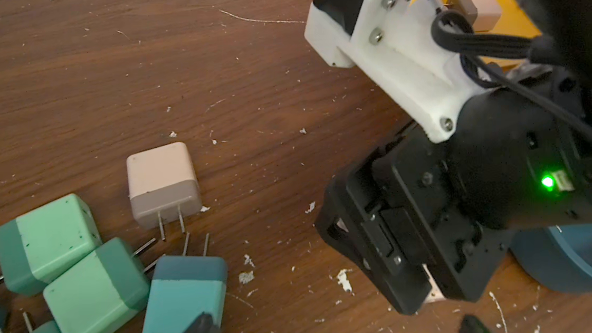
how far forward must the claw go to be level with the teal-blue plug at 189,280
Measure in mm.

88 mm.

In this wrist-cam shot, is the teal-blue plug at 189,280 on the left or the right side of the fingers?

Left.

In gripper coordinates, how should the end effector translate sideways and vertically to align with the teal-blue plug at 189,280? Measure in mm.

Left by 86 mm / down by 89 mm.

